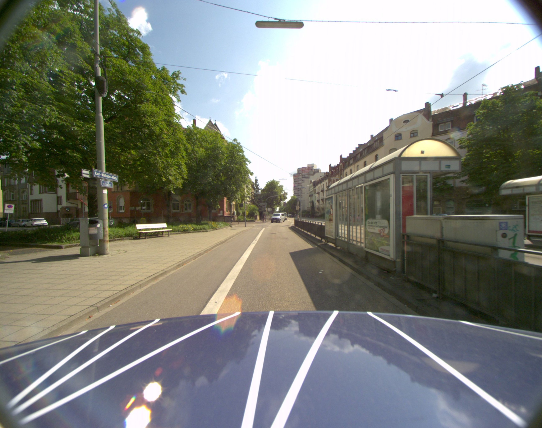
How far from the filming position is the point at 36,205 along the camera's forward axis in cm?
3985

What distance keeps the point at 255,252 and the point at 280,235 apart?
20.5 ft

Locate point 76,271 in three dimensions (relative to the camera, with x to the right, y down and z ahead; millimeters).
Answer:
(-5529, 1563, 5378)

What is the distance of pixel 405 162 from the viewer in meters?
3.92

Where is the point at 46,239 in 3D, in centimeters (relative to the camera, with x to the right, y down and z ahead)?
(-1090, 114, 919)

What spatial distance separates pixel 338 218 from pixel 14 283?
367 inches

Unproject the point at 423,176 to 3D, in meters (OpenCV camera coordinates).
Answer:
(3.11, -0.83, 3.92)

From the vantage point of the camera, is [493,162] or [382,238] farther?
[493,162]

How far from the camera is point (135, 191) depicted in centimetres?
2862

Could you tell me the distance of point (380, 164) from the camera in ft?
16.2

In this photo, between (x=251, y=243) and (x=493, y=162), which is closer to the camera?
(x=251, y=243)

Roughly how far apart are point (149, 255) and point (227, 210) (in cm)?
3333

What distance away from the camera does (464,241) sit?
266 cm

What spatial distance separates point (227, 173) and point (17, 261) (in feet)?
51.0

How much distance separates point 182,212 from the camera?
3370 centimetres

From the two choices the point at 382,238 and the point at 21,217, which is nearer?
the point at 382,238

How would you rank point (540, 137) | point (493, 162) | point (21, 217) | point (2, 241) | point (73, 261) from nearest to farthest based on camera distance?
point (73, 261) → point (2, 241) → point (540, 137) → point (493, 162) → point (21, 217)

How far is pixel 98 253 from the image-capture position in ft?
21.9

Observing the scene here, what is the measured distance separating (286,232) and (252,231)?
4322 mm

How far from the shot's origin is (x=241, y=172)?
19260 millimetres

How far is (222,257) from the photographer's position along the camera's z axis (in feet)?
24.8

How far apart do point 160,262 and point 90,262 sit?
86.2 inches

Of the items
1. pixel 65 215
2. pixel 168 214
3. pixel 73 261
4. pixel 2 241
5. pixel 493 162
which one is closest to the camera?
pixel 73 261
